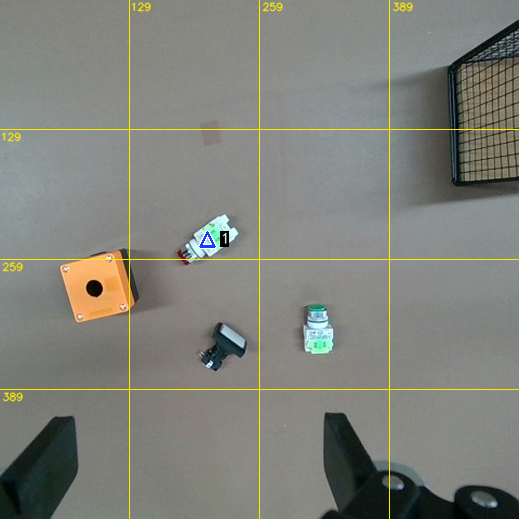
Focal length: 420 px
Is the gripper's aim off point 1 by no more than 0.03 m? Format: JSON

{"result": false}

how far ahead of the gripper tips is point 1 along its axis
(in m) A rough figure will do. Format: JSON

{"result_m": 0.39}

